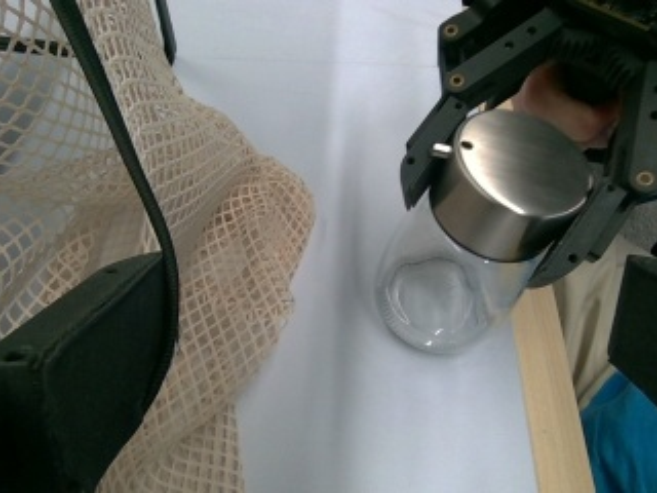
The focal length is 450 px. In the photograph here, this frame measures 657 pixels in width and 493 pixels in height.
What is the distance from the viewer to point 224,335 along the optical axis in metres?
0.214

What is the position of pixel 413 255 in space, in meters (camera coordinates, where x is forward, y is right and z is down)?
(0.196, 0.038, 0.004)

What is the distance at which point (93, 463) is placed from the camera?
0.069 metres

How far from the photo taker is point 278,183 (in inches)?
9.92

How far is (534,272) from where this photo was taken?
0.150m

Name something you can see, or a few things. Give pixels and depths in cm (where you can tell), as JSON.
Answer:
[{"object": "brushed steel lid", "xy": [512, 185], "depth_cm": 14.0}, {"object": "mesh", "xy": [226, 237]}, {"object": "clear glass jar", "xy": [436, 298]}]

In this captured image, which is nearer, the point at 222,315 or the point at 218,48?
the point at 222,315

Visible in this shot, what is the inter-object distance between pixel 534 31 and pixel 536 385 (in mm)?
169

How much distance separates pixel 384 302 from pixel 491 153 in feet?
0.380

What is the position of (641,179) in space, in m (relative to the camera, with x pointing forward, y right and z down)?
(0.139, 0.102, -0.022)

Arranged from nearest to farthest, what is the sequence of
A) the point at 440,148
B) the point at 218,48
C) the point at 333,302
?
1. the point at 440,148
2. the point at 333,302
3. the point at 218,48

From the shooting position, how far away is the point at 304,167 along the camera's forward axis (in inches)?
11.38

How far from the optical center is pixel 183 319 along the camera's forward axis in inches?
8.53

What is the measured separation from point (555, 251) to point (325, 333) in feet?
0.416

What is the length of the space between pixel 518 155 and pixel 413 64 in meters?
0.234

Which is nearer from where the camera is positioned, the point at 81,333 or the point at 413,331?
the point at 81,333

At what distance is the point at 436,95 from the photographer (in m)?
0.335

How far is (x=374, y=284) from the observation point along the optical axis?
0.249 m
